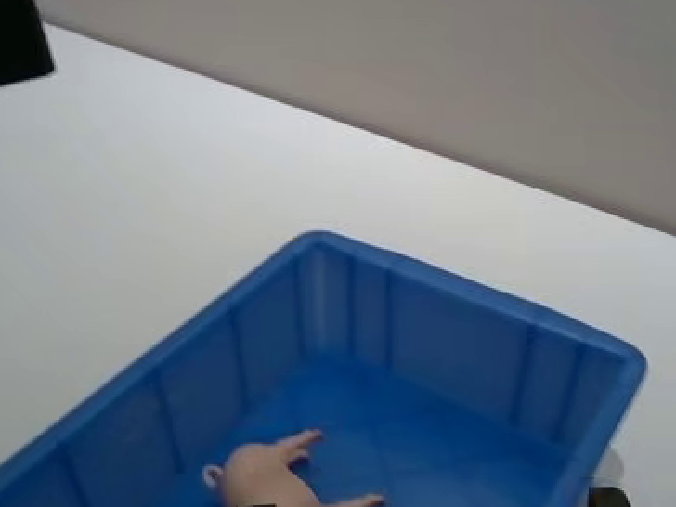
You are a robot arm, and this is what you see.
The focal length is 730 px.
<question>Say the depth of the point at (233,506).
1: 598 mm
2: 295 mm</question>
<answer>2</answer>
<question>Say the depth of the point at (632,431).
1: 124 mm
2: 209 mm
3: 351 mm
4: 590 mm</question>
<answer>3</answer>
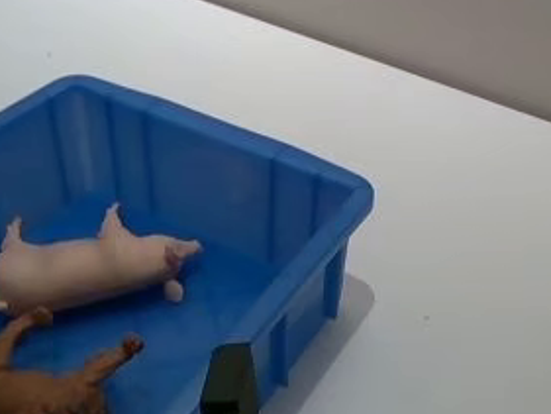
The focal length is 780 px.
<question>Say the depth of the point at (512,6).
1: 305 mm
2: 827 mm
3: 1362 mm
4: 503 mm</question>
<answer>4</answer>
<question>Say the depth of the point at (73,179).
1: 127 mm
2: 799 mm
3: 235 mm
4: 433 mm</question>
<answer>4</answer>
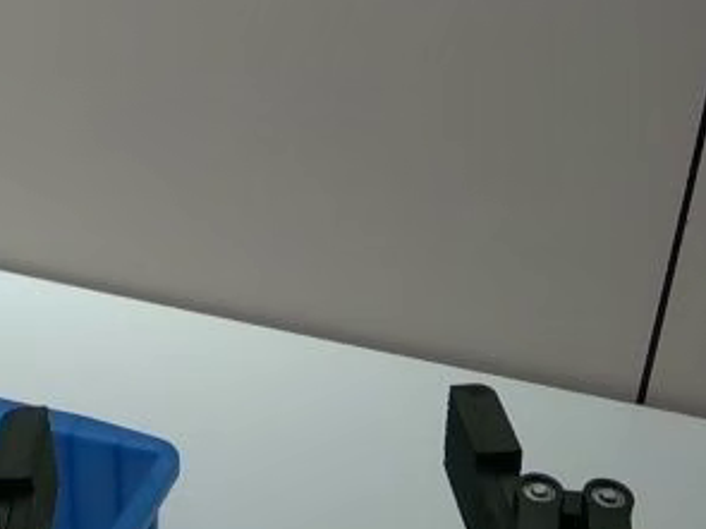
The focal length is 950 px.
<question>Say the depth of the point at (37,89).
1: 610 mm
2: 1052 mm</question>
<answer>1</answer>
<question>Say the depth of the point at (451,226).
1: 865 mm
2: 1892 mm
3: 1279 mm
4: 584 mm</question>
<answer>4</answer>
